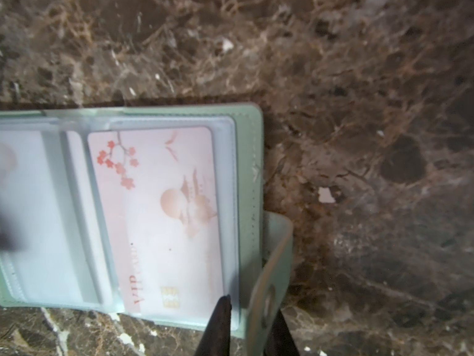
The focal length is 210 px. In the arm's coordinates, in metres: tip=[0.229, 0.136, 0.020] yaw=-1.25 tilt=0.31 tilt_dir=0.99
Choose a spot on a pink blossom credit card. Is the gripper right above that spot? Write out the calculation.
Pink blossom credit card: pixel (159, 220)
Going straight down, the gripper lands at: (244, 299)
Offset right in the picture ≈ -0.038 m
Offset up in the picture ≈ 0.035 m
Picture right, in the arm's axes = (cos(yaw), sin(yaw)) = (cos(-1.25), sin(-1.25)) = (0.315, -0.949)
Picture up, in the arm's axes = (-sin(yaw), cos(yaw)) = (0.949, 0.315)
Move = offset right * picture right + offset up * picture up = -0.038 * (0.315, -0.949) + 0.035 * (0.949, 0.315) = (0.021, 0.047) m
New position = tip + move = (0.229, 0.136) + (0.021, 0.047) = (0.250, 0.183) m
Length of the move = sqrt(0.021^2 + 0.047^2) = 0.051 m
Lined up (within 0.02 m)? 0.051 >= 0.02, so no
